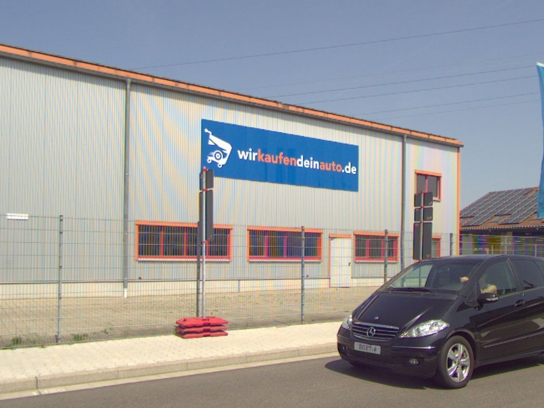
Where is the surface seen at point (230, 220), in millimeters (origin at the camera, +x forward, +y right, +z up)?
(19456, -1637, -637)

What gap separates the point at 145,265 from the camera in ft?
57.2

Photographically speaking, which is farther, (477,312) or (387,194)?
(387,194)

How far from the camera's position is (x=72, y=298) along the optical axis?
1463cm

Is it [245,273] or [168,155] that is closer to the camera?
[168,155]

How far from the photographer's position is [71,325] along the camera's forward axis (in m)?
9.72

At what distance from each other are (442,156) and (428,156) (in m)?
1.09

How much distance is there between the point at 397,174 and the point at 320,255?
616 cm

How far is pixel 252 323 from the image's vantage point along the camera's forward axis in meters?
10.3

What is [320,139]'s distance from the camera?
22.2 m

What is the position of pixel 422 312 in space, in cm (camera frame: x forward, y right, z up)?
(669, 204, -141)

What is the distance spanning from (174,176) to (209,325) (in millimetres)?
10152

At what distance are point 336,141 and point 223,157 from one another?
590 centimetres

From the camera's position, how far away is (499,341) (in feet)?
21.4

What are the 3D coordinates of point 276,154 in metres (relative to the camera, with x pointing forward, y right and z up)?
(20.86, 0.18, 1.98)

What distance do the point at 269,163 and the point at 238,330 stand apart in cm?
1213

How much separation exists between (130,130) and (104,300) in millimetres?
6057

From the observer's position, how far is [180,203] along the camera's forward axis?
1839 cm

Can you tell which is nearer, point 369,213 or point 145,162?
point 145,162

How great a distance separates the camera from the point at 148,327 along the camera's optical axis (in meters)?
9.69

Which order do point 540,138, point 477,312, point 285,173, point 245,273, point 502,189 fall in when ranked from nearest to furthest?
point 477,312, point 540,138, point 245,273, point 285,173, point 502,189

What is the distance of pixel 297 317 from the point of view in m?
11.6

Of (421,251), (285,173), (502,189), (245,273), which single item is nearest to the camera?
(421,251)
